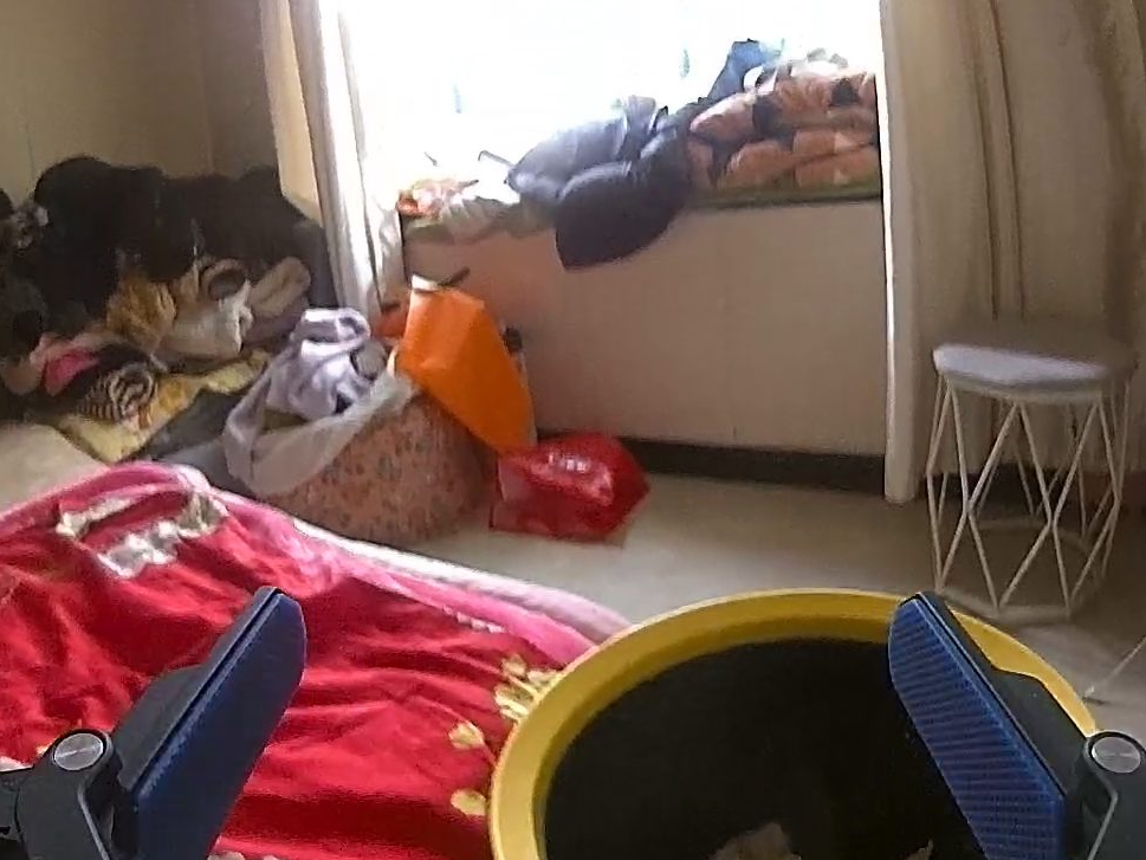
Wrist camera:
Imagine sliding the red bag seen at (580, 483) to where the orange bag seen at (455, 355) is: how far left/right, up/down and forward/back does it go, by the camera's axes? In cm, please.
left: 28.6 centimeters, up: 28.9 centimeters and forward: 2.0 centimeters
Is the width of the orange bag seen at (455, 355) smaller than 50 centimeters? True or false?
true
